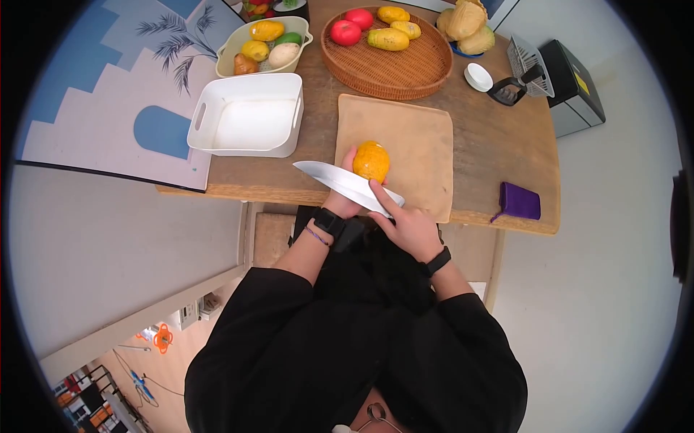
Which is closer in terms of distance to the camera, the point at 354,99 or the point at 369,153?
the point at 369,153

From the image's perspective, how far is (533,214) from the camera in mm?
461

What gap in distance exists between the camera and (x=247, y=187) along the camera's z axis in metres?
0.461

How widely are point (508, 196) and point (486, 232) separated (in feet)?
3.339

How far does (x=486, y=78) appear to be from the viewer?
43.4 centimetres

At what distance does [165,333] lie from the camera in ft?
2.203

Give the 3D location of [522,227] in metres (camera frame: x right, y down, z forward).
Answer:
(0.493, 0.000, 0.493)

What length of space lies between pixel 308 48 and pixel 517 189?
2.255ft

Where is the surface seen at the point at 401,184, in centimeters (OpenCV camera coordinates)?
(10.9, -9.0, 45.1)

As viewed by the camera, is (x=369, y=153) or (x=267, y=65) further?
(x=267, y=65)

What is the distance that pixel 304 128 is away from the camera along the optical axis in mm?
463

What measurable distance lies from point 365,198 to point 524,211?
17.51 inches

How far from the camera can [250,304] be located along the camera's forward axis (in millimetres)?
306

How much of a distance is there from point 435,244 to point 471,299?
0.139 metres

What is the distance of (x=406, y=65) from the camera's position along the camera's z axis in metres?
0.459

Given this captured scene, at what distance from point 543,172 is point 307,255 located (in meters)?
0.743

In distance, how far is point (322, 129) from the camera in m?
0.463

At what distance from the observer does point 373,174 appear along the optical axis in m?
0.371

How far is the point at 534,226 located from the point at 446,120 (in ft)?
1.382

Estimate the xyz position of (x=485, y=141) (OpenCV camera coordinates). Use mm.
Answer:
(366, -231, 483)

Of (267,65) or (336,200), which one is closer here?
(336,200)
